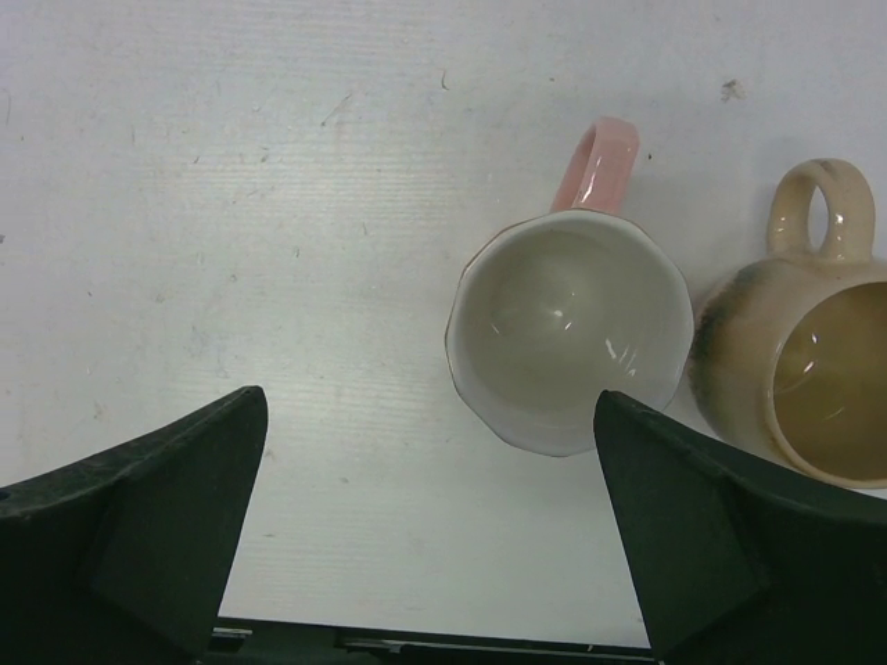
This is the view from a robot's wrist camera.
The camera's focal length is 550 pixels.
- If the gripper must move toward the brown mug at (823, 388), should it shift right or left in the camera image?
- Right
- If I push the brown mug at (823, 388) from its left side, will it move away from the centre or toward the centre of the photo?
- Away from the centre
